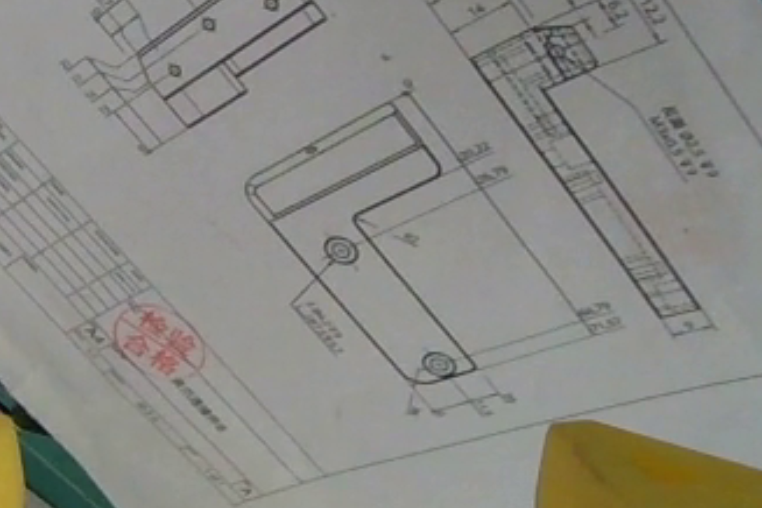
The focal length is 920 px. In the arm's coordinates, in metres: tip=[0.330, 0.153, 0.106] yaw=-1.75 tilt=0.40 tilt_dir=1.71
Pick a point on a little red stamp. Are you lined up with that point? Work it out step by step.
Little red stamp: at (157, 346)
Where the gripper would land: (467, 70)
Offset right in the image ≈ -0.070 m
Offset up in the image ≈ -0.099 m
Image right, in the arm's axes = (cos(yaw), sin(yaw)) = (cos(-1.75), sin(-1.75)) = (-0.178, -0.984)
Image up, in the arm's axes = (-sin(yaw), cos(yaw)) = (0.984, -0.178)
Move = offset right × image right + offset up × image up = -0.070 × (-0.178, -0.984) + (-0.099) × (0.984, -0.178) = (-0.085, 0.087) m
New position = tip + move = (0.330, 0.153) + (-0.085, 0.087) = (0.245, 0.240) m
Length of the move = √((-0.085)² + 0.087²) = 0.122 m
Lined up (within 0.02 m)? 0.122 ≥ 0.02, so no
